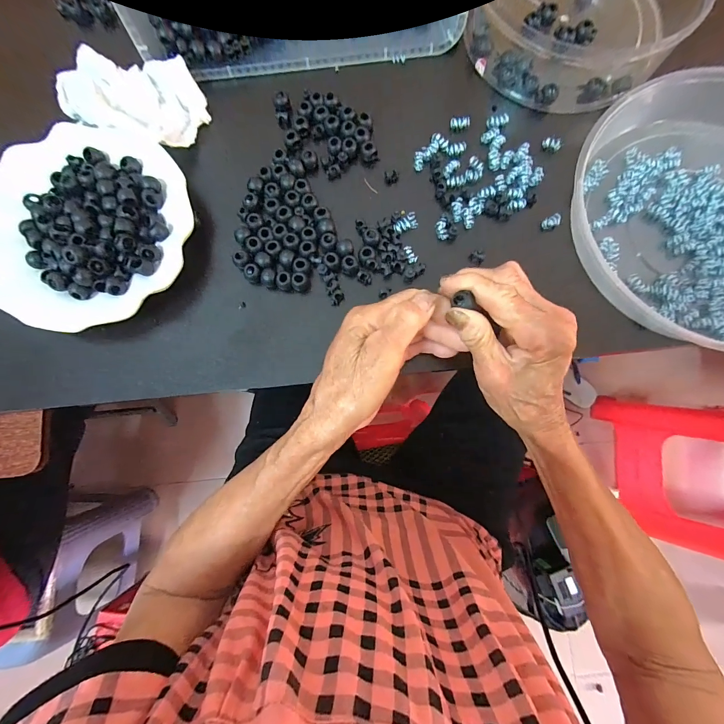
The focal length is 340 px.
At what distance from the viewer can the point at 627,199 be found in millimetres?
292

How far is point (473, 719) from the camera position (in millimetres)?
174

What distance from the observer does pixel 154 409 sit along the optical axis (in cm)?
94.7

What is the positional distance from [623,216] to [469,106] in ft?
0.602

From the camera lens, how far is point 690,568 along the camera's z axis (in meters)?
1.007

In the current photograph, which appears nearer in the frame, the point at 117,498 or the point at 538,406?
the point at 538,406

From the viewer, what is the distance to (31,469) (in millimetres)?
497

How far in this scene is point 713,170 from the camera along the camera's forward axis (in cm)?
29.3

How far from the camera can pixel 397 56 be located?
0.323 m

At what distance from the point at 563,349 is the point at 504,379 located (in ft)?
0.129

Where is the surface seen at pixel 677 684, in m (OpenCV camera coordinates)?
(0.218, 0.223, 0.232)

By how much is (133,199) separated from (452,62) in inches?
12.76

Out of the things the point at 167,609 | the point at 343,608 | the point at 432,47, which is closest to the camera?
the point at 343,608

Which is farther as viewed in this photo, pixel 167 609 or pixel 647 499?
pixel 647 499

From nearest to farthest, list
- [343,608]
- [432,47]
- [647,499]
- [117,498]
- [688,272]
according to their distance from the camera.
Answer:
[343,608]
[688,272]
[432,47]
[647,499]
[117,498]

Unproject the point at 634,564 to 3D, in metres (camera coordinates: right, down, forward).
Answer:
(0.199, 0.148, 0.245)

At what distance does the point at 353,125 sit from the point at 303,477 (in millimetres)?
308

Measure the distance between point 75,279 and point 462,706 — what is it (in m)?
0.389

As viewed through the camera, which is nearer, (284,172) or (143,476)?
(284,172)

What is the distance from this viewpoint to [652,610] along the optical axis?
0.244 meters

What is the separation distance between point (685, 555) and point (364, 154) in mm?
1434

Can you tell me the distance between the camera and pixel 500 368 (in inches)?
8.82

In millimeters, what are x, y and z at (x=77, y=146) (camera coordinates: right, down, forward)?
(-248, -188, 293)
